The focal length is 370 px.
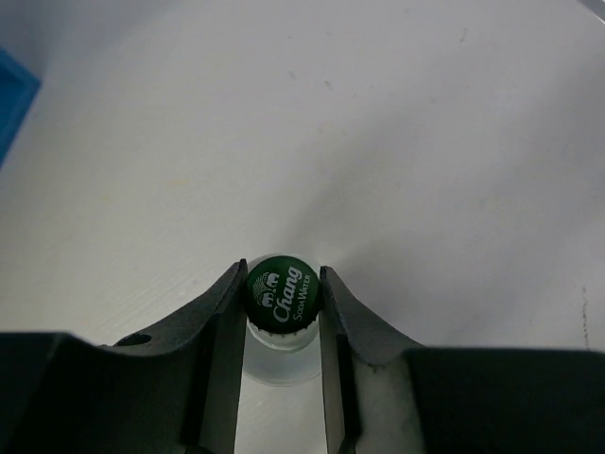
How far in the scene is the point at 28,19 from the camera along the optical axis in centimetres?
40.5

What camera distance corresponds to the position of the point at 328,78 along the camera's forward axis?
0.371 meters

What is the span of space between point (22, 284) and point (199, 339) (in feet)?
1.121

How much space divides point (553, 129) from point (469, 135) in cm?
8.1

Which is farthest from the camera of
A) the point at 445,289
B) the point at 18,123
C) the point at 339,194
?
the point at 18,123

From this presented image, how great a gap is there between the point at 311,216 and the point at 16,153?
299 millimetres

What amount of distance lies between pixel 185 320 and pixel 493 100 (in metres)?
0.376

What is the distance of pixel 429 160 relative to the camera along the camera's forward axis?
0.345 m

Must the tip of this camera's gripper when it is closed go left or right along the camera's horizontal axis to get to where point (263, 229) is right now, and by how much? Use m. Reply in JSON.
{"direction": "left", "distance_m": 0.028}

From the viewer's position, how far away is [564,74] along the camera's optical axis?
1.191ft

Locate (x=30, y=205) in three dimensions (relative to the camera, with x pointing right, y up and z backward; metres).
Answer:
(-0.257, 0.023, -0.348)

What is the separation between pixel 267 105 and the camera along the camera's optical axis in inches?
14.40

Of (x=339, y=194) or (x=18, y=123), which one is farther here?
(x=18, y=123)

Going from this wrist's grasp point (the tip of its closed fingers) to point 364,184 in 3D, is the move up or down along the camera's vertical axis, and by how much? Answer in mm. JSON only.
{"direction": "up", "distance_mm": 59}

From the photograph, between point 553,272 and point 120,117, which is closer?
point 553,272

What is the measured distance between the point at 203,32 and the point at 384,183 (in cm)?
25.1

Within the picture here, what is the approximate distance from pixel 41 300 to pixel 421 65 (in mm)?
422

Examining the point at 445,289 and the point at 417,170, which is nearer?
the point at 445,289

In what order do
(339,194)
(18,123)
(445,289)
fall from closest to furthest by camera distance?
(445,289)
(339,194)
(18,123)

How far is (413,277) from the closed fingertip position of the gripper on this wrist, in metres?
0.199

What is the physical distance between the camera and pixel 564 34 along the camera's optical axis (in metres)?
0.375

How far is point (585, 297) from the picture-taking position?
309 mm

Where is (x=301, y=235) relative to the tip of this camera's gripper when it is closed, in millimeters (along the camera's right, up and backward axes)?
(6, 12, -182)

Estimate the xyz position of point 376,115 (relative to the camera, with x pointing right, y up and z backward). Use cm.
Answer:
(7.3, 11.0, -35.8)

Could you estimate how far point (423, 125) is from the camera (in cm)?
35.4

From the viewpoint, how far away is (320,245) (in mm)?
328

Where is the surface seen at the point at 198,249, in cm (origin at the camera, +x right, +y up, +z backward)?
(-9.2, -1.8, -33.1)
